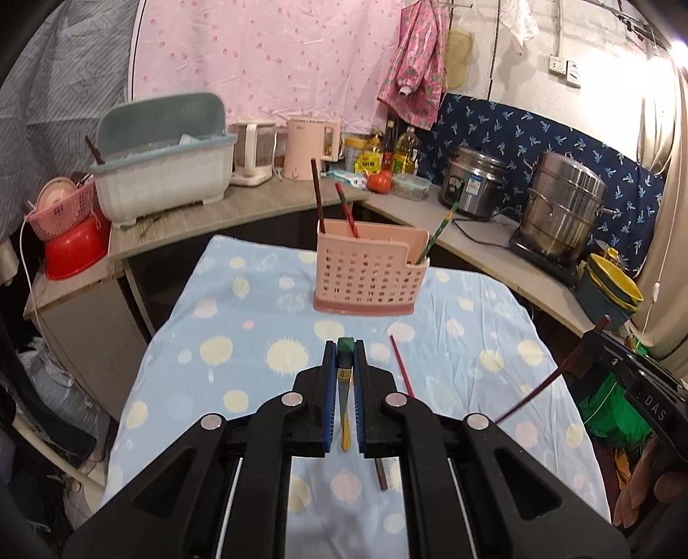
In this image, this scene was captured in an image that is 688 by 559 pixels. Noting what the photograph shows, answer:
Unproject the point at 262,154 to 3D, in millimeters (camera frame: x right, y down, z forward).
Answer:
(-277, -422, 797)

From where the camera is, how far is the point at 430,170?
51.97 inches

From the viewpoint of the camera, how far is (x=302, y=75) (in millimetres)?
806

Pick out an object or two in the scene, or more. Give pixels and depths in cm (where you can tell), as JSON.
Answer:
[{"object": "pink utensil holder", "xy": [366, 275], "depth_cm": 41.9}, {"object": "green chopstick", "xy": [345, 387]}]

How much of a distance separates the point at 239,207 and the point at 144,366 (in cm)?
47.1

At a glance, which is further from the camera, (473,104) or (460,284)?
(473,104)

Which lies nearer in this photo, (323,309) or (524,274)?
(323,309)

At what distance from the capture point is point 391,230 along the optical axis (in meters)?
0.440

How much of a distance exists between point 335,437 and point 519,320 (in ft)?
1.467

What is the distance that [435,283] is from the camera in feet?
1.800

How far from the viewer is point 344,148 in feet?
3.522

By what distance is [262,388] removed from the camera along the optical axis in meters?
0.318

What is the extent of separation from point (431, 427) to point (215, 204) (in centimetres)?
73.6

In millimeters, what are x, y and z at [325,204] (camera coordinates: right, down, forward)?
(-57, -223, 764)

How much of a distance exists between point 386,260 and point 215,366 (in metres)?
0.300

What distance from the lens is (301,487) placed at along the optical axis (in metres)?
0.218

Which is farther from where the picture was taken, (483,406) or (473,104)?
(473,104)

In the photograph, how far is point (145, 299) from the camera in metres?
0.562
